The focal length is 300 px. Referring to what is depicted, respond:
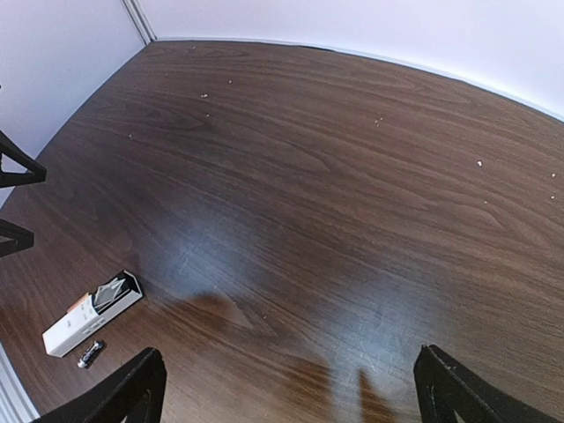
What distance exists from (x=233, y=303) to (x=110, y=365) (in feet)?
0.53

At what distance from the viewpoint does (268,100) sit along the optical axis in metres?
0.41

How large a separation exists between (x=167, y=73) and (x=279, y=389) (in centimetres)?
57.1

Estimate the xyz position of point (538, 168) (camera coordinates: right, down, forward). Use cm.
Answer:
(31.8, -5.1, 28.1)

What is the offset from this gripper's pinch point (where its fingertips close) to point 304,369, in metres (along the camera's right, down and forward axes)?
(0.014, 0.082, 0.138)

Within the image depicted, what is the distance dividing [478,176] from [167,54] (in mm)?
649

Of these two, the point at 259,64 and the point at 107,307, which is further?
the point at 259,64

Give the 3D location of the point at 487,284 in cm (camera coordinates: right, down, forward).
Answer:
(19.1, 7.1, 23.4)

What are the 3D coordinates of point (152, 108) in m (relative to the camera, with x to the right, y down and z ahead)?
(-0.235, -0.176, 0.468)

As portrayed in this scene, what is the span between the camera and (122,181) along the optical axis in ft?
1.27

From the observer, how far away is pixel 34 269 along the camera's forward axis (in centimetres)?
33.9

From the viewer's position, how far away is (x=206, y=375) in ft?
0.79

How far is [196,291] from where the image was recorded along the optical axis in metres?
0.28

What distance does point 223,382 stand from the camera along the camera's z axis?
9.21 inches

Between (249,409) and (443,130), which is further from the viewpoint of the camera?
(443,130)

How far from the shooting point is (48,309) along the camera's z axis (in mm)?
300

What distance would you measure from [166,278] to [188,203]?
0.310 feet

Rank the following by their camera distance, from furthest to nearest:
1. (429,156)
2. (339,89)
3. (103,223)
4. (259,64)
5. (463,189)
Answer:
(259,64) > (339,89) > (103,223) > (429,156) > (463,189)

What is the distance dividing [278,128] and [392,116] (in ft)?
0.49

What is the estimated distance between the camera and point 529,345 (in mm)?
194

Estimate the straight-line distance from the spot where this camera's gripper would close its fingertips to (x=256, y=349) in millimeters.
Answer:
172

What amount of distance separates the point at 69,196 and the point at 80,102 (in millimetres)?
335

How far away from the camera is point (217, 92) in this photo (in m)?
0.45

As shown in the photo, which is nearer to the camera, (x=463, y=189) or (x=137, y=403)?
(x=137, y=403)

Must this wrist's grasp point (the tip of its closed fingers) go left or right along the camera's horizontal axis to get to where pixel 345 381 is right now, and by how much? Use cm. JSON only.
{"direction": "right", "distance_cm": 4.8}

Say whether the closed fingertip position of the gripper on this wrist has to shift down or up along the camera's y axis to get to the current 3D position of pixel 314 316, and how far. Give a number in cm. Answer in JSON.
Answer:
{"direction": "down", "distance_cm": 4.1}

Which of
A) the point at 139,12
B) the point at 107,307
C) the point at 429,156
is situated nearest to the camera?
the point at 107,307
